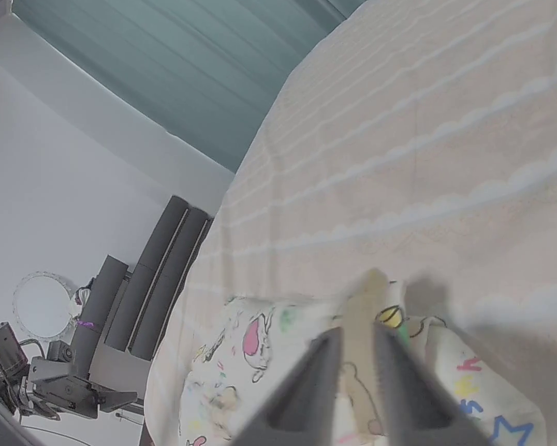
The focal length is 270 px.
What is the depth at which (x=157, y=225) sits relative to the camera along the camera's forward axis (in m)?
2.056

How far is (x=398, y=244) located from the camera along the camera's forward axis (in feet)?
0.600

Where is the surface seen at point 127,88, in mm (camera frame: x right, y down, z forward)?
(-1274, -1015, 1936)

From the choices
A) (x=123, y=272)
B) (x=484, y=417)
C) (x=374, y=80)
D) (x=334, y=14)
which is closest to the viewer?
(x=484, y=417)

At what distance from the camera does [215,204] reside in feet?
7.595

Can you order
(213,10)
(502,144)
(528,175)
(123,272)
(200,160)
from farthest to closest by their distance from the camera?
(200,160) > (123,272) > (213,10) > (502,144) > (528,175)

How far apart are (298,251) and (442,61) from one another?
10.86 inches

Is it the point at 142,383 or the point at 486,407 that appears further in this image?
the point at 142,383

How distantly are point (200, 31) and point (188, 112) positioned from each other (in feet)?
2.233

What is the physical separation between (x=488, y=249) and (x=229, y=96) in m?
1.954

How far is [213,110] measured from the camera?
192.4cm

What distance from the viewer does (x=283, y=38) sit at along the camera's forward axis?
1320 millimetres

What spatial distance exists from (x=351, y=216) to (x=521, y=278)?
0.537ft

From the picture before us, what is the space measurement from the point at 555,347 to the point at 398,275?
0.353ft

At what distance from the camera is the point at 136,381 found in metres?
1.858

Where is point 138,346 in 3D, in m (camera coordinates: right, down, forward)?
(-0.954, 0.811, 1.690)

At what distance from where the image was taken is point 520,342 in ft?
0.280

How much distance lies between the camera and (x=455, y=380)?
0.323ft

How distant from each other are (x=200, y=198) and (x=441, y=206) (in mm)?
2249

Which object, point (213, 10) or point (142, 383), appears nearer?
point (213, 10)

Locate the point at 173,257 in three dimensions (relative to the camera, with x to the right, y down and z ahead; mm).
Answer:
(-784, 257, 2008)

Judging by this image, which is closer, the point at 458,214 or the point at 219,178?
the point at 458,214

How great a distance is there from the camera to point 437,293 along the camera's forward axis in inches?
5.46
